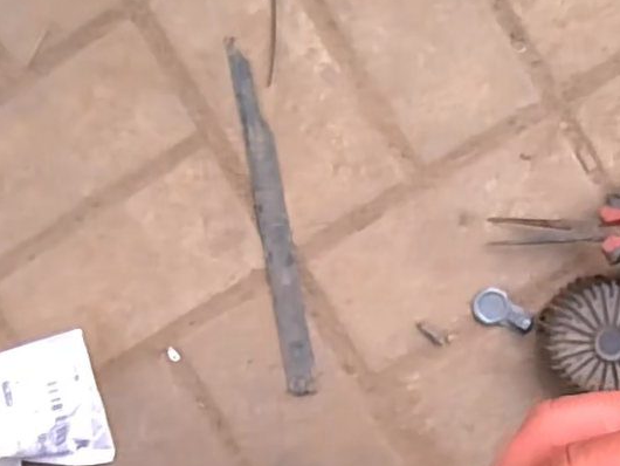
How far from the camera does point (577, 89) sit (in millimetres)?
425

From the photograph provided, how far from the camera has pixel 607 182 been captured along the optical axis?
42.4 centimetres

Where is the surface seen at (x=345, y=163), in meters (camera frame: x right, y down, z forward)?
(0.025, -0.045, 0.448)

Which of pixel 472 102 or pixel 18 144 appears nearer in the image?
pixel 472 102

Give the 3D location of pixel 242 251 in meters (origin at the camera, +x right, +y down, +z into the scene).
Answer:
(-0.043, 0.013, 0.462)

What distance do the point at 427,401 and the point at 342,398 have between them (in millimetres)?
58

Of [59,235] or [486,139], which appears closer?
[486,139]

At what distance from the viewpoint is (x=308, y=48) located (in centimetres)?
45.0

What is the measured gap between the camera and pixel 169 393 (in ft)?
1.568

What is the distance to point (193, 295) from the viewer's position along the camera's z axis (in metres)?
0.472

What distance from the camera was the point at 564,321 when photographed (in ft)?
1.305

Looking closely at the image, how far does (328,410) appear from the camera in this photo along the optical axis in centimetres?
45.8

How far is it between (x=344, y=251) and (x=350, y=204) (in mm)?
31

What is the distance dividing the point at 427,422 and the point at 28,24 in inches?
14.78

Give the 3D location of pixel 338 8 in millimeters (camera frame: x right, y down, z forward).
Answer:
(20, -144, 446)

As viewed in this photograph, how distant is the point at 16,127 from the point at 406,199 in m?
0.269

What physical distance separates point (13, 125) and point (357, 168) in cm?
23.6

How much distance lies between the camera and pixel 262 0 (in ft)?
1.489

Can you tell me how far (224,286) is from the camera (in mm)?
467

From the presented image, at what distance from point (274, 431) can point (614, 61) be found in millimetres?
329
